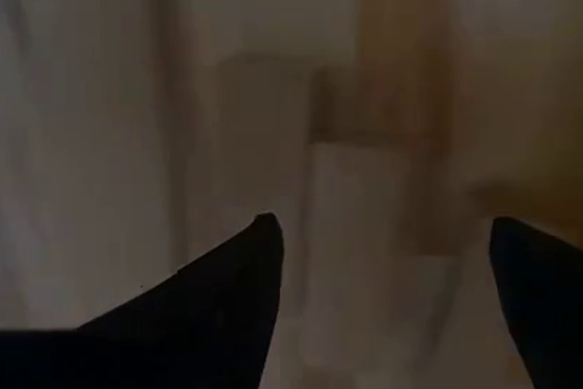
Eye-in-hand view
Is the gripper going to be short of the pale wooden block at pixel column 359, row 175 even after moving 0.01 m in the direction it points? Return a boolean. true
